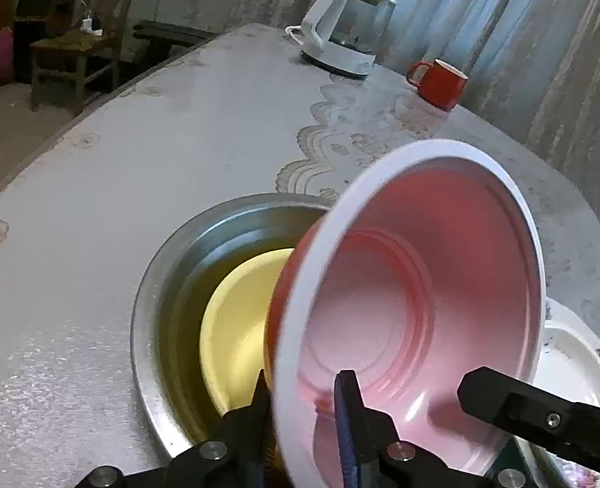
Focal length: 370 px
Prompt: Estimate the camera's range to the white kettle at <345, 30>.
Response: ~21.6 inches

Prompt: Which of the yellow bowl at <239, 320> or the steel basin at <168, 297> is the shorter distance from the camera?
Response: the steel basin

Prompt: Depth of the red mug at <440, 80> from the viewer?
Response: ~25.3 inches

Prompt: In this picture, how far from the camera is the spot at pixel <28, 373>?
Response: ~5.3 inches

Prompt: Can you tell how far the spot at pixel <247, 93> is from the camera?
Response: ~16.3 inches

Prompt: what's the real distance the spot at pixel <370, 334> to the steel basin at <168, 297>
Response: ~3.2 inches

Prompt: I need to know: is the spot at pixel <370, 334> nearer the camera than the spot at pixel <544, 102> is? Write 1 for yes and 0 for no.
Response: 1

